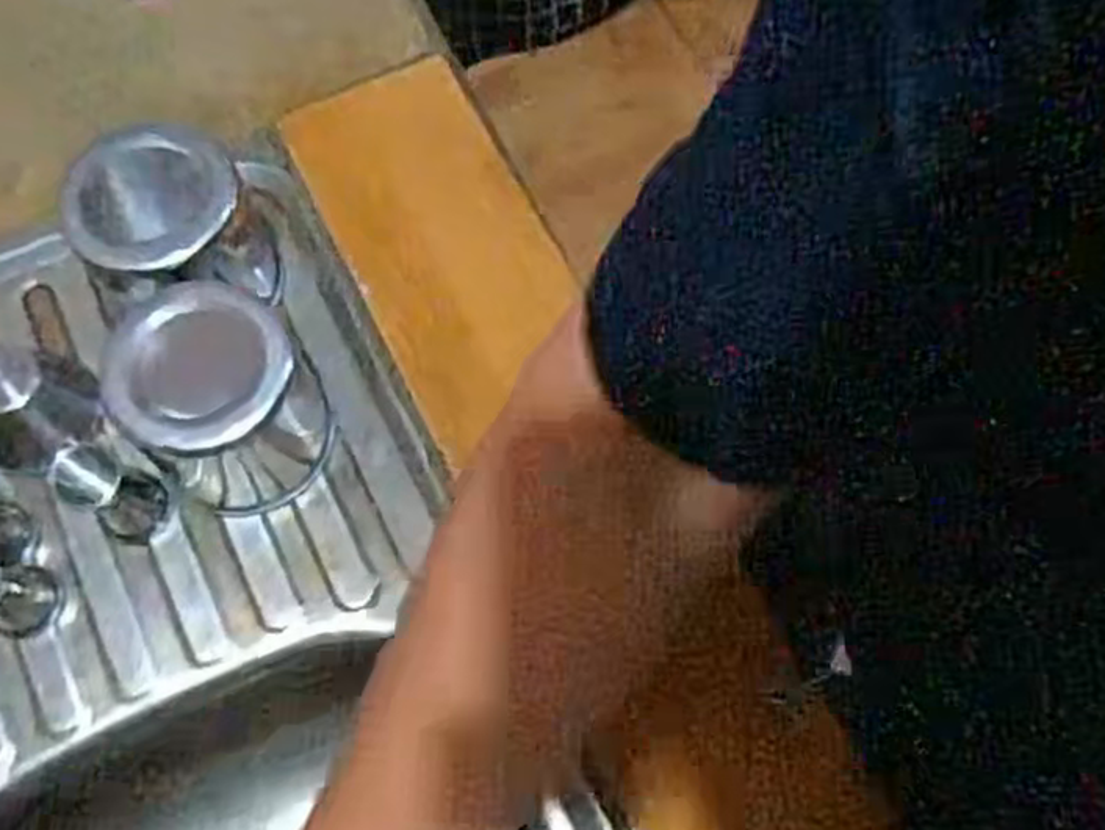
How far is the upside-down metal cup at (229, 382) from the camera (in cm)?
57.3
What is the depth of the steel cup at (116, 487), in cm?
57.7
